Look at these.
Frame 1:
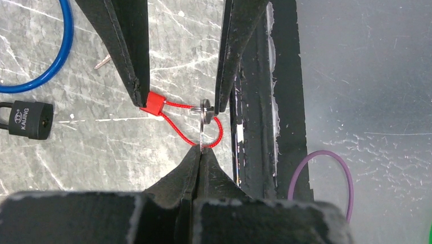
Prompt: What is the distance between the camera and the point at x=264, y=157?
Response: Roughly 0.411 metres from the viewpoint.

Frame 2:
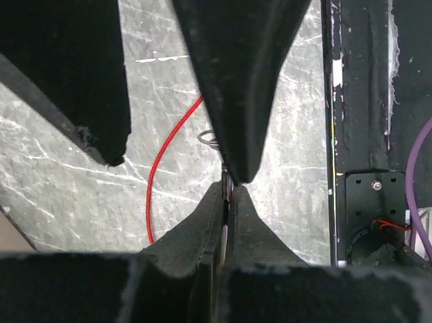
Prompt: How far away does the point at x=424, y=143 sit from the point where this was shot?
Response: The point at x=424, y=143 sits about 0.405 metres away.

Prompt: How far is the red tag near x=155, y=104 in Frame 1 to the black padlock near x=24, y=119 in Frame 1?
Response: Roughly 0.194 metres in a straight line.

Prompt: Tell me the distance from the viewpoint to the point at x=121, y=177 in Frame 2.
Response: Roughly 0.489 metres from the viewpoint.

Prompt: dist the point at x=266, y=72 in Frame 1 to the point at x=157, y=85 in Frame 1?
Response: I'd say 0.183 metres.

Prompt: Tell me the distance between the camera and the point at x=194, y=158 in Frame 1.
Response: I'd estimate 0.118 metres.

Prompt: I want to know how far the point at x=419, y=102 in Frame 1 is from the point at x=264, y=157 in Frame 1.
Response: That's roughly 0.300 metres.

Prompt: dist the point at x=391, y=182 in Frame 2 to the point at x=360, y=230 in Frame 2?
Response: Around 0.068 metres, point to point.

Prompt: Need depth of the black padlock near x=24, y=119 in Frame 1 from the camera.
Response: The depth is 0.359 metres.

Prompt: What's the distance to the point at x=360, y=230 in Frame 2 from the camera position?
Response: It's about 0.440 metres away.

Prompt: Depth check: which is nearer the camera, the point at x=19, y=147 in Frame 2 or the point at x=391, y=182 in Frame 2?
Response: The point at x=391, y=182 in Frame 2 is closest.

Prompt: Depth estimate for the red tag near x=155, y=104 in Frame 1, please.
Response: Looks like 0.384 metres.

